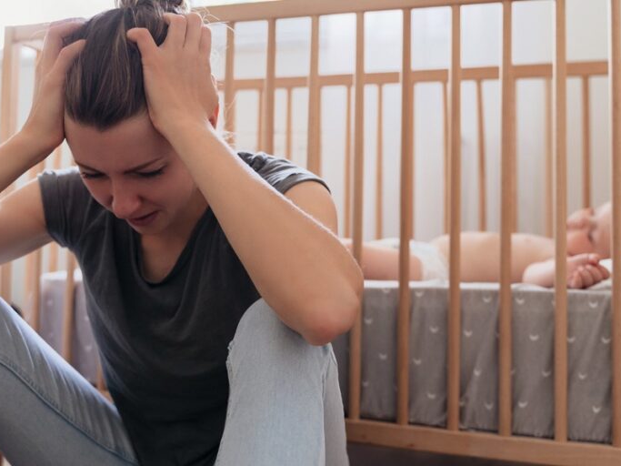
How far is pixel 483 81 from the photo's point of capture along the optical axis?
2005 mm

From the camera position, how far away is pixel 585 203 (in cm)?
189

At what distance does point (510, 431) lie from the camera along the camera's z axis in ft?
3.40

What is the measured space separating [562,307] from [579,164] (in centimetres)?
113

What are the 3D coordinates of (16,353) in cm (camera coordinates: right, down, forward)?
(-31, 13, 74)

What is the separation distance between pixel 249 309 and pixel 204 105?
23 cm

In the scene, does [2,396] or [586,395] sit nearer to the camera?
[2,396]

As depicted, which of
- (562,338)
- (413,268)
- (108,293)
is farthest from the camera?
(413,268)

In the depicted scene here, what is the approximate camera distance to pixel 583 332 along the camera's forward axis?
1037mm

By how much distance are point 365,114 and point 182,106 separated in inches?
55.1

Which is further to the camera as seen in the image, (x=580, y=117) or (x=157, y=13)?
(x=580, y=117)

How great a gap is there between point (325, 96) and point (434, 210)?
0.44 metres

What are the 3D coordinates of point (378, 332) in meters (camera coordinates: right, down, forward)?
(0.10, 0.15, 1.10)

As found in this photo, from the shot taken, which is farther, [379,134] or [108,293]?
[379,134]

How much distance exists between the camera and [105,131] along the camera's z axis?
673mm

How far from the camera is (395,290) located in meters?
1.11

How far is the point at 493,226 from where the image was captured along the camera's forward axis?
199cm

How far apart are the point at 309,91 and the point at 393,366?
0.44 m

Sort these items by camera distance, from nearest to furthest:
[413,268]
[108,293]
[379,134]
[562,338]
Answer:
1. [108,293]
2. [562,338]
3. [413,268]
4. [379,134]

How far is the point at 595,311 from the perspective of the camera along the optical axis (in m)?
1.04

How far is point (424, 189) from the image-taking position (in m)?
1.97

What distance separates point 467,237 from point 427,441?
0.58 meters

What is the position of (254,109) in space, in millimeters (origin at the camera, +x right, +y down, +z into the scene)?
(-174, -380, 2192)
